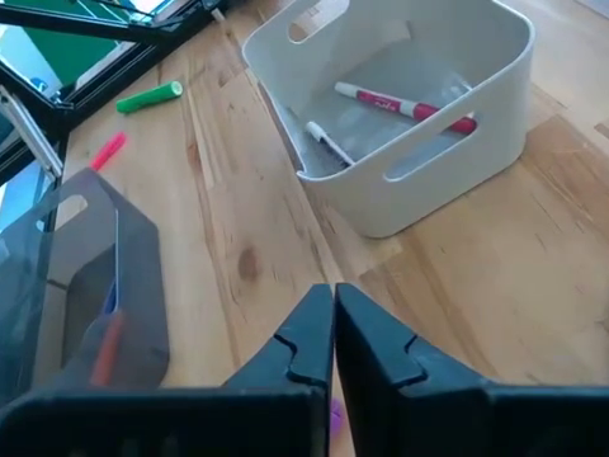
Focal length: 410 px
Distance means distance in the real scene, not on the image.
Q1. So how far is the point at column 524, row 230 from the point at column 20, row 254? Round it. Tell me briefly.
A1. Roughly 43 cm.

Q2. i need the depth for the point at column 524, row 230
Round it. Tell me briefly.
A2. 23 cm or so.

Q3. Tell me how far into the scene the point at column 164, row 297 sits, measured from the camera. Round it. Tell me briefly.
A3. The depth is 35 cm.

